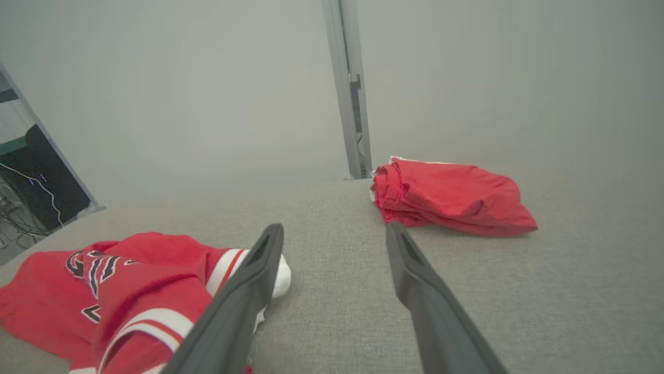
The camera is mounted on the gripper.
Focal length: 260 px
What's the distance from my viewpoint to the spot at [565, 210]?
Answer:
0.286 m
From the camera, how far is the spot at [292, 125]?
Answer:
0.706 m
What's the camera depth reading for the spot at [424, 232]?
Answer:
0.282 m
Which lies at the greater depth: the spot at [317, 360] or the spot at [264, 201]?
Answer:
the spot at [264, 201]
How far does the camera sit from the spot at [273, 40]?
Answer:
0.610 m
